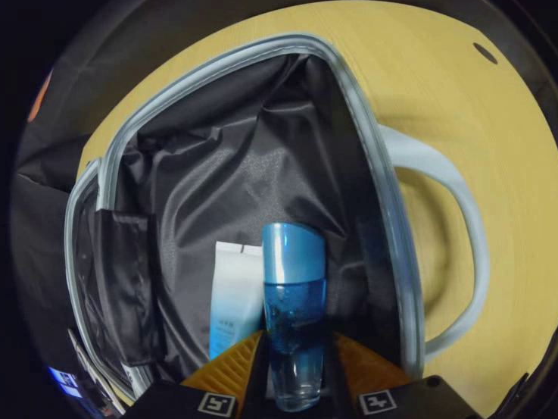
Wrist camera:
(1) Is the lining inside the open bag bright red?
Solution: No, it's black.
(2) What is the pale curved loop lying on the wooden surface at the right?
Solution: It is the bag's carrying handle.
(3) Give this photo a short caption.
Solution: Gripper reaching into an open toiletry bag
(4) whats closer to the camera the blue bottle at (294, 305) or the spot at (456, 251)
Solution: the blue bottle
(5) Please tell me the depth of the spot at pixel (437, 236) as seen from the camera. Use cm.
Solution: approximately 20.5 cm
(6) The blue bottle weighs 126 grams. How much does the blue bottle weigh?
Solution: 126 grams
